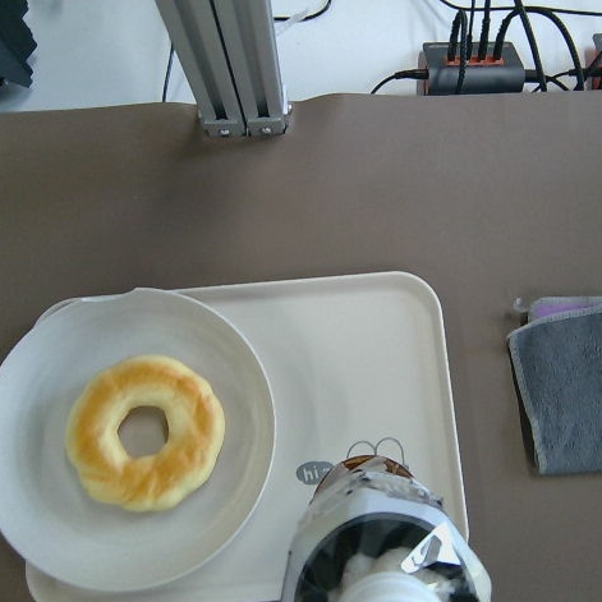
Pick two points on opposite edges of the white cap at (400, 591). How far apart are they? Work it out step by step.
Physical size ≈ 2.2 cm
Endpoints: (344, 591), (433, 591)
Size in the image = 433 − 344 = 89 px
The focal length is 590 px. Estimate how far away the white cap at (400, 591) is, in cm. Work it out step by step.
Distance from the camera = focal length × physical size ÷ size in the image = 590 × 2.2 ÷ 89 = 14.6 cm
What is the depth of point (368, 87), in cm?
60.2
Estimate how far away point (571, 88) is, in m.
0.585
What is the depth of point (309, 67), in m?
0.607
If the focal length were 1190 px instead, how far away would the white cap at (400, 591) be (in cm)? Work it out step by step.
Distance from the camera = focal length × physical size ÷ size in the image = 1190 × 2.2 ÷ 89 = 29.4 cm
